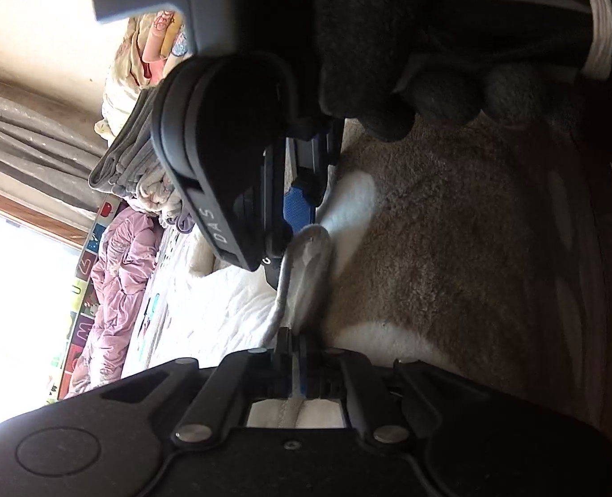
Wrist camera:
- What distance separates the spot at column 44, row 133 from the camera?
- 1447 mm.
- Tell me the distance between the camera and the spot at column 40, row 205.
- 1439 mm.
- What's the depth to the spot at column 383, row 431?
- 59 mm.
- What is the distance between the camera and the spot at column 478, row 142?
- 121 mm.
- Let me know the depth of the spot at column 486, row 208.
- 108 mm.
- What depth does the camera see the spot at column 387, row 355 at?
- 111 mm.
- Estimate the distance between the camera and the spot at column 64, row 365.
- 1341 mm.
